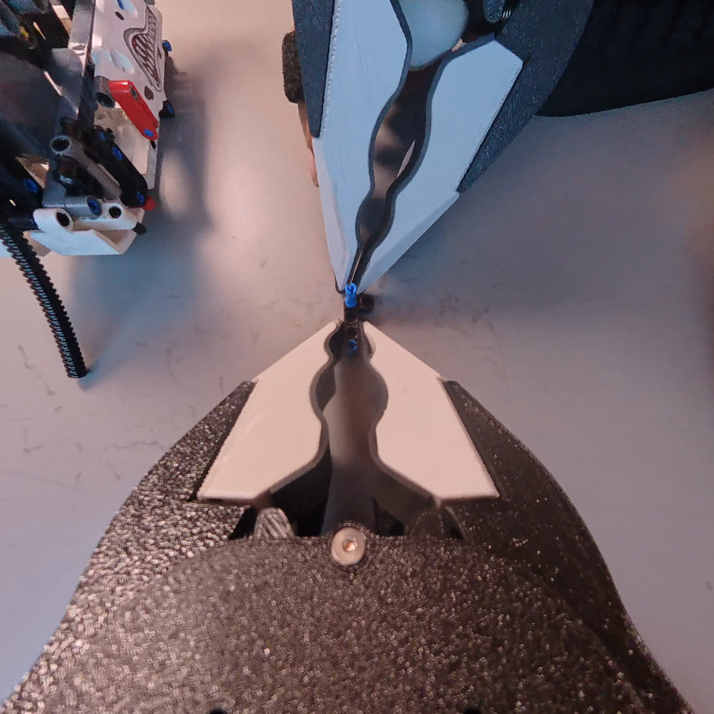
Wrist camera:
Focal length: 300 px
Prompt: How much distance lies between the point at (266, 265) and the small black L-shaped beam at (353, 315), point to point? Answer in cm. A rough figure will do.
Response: 6cm

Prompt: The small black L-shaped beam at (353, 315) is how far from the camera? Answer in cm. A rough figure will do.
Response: 15cm

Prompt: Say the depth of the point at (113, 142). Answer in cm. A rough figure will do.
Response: 13cm

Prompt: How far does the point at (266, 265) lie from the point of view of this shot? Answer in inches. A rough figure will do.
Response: 6in

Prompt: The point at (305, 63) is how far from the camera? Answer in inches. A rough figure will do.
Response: 4in

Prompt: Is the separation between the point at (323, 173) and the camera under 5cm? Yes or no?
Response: no

